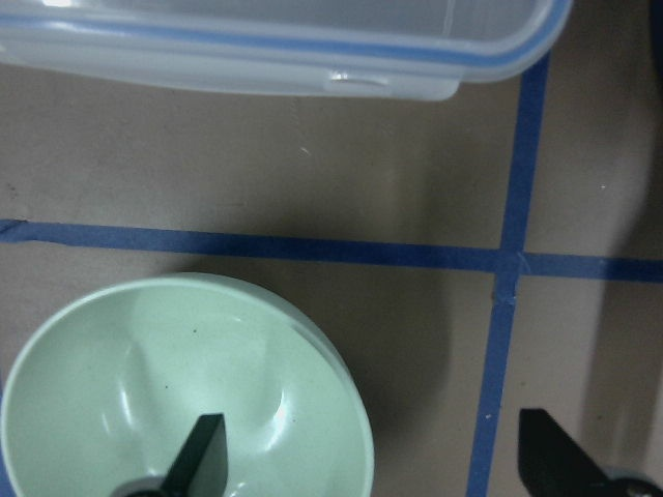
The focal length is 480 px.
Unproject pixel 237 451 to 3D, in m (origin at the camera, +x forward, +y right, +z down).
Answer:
(0.226, -0.045, 0.095)

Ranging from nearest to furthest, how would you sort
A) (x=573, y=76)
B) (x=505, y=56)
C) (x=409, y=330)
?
1. (x=505, y=56)
2. (x=573, y=76)
3. (x=409, y=330)

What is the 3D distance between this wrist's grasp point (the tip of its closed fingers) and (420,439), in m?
0.08

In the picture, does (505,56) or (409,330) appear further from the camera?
(409,330)

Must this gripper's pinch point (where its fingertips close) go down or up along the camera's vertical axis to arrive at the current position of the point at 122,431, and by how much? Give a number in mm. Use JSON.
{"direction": "down", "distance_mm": 25}

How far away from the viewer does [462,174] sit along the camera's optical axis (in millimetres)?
198

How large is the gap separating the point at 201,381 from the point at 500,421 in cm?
13.9

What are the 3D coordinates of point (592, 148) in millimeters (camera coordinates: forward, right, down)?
(193, 104, -40)

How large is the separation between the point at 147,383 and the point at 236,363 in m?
0.04

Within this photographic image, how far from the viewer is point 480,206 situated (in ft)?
0.66

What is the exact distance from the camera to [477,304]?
21.0cm

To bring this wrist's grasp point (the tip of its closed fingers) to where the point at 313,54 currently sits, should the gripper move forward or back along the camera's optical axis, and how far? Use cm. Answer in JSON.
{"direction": "back", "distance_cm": 4.3}

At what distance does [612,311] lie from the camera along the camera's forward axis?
0.21 m

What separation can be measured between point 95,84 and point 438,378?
0.636 ft

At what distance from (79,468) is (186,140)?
144mm

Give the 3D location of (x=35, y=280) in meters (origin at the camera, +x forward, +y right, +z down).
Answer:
(0.219, -0.136, 0.014)

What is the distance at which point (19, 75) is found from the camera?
0.20 metres

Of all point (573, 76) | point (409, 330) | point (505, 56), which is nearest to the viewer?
point (505, 56)

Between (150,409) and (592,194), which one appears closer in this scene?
(592,194)

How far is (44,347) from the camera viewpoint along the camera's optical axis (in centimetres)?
17.1

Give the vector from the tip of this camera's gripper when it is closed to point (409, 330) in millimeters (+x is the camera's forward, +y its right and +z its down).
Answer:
(54, 22, -21)

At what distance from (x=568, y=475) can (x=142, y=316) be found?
0.17m

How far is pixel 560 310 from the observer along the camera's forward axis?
0.21 meters

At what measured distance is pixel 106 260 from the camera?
0.21 meters

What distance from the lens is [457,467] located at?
0.753 ft
